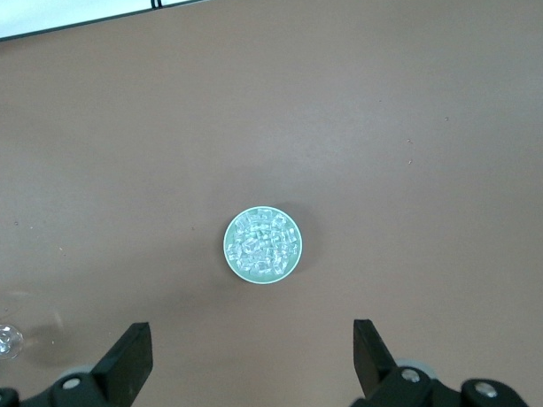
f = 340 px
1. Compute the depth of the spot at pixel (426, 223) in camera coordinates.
25.1 inches
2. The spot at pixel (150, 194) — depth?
25.2 inches
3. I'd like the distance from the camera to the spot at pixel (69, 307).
25.6 inches
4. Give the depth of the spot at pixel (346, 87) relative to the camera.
24.7 inches
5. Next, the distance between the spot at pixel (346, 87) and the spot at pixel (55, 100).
21.2 inches
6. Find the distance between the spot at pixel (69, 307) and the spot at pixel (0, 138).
13.4 inches
